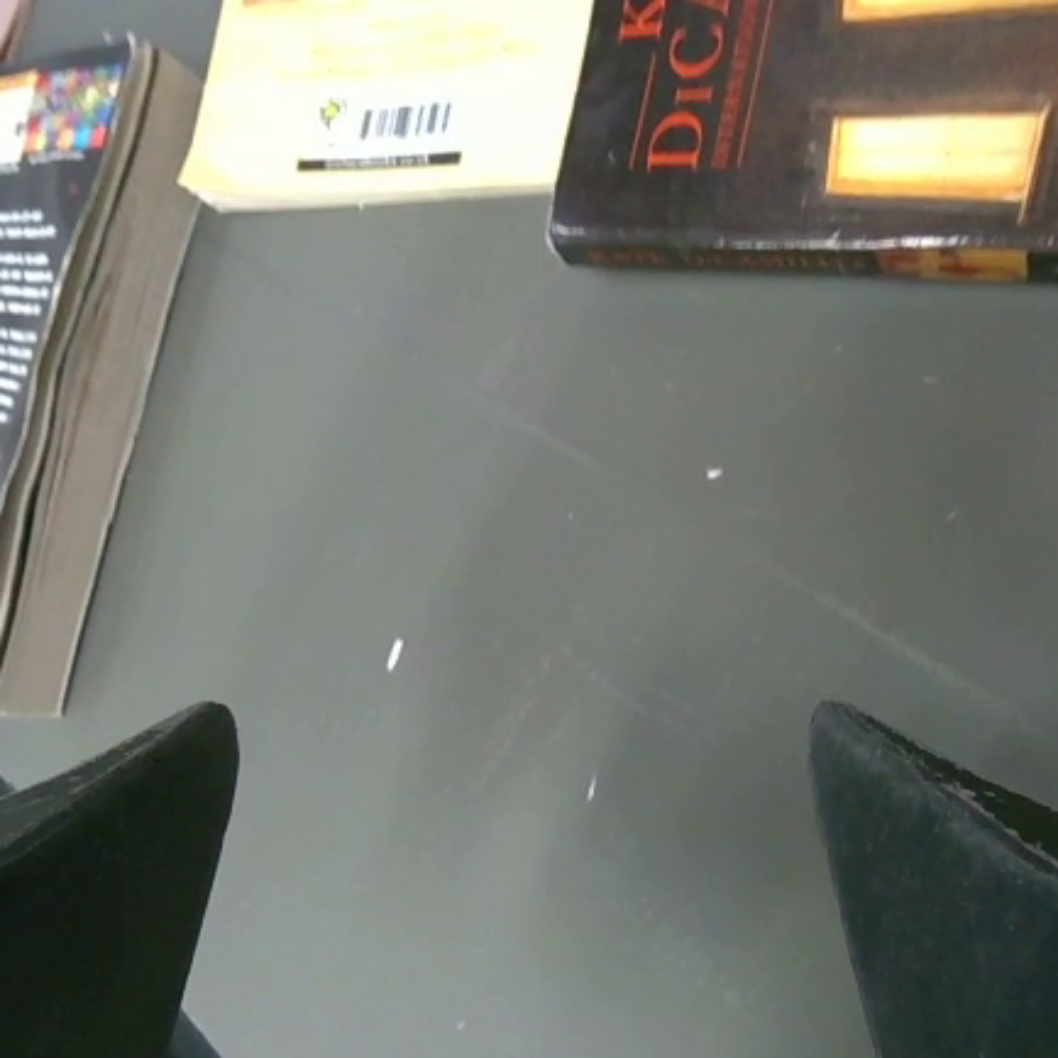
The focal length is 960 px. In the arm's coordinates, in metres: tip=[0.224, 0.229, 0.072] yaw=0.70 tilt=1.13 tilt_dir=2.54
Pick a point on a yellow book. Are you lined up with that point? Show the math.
Yellow book: pixel (335, 98)
Where the gripper would land, going straight down: (661, 737)
Gap right in the picture ≈ -0.083 m
Gap up in the picture ≈ 0.170 m
Picture right, in the arm's axes = (cos(yaw), sin(yaw)) = (cos(0.70), sin(0.70)) = (0.765, 0.644)
Picture up, in the arm's axes = (-sin(yaw), cos(yaw)) = (-0.644, 0.765)
Move = gap right × picture right + gap up × picture up = -0.083 × (0.765, 0.644) + 0.170 × (-0.644, 0.765) = (-0.173, 0.077) m
Target = tip + move = (0.224, 0.229) + (-0.173, 0.077) = (0.051, 0.306) m
Distance to move = √((-0.173)² + 0.077²) = 0.189 m
Lined up (within 0.02 m)? 0.189 ≥ 0.02, so no
